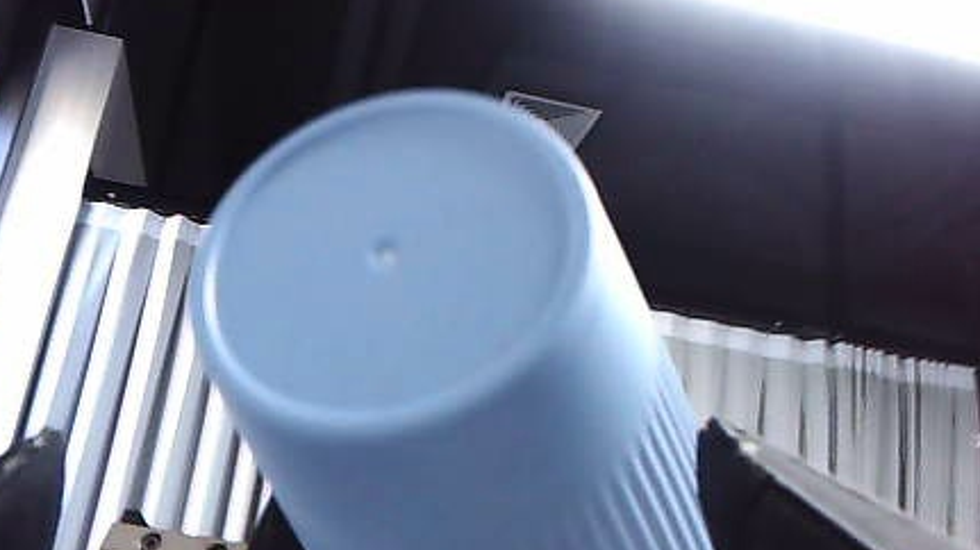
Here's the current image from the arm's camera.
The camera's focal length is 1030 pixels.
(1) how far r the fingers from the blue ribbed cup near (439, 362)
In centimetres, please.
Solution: 1.4 cm
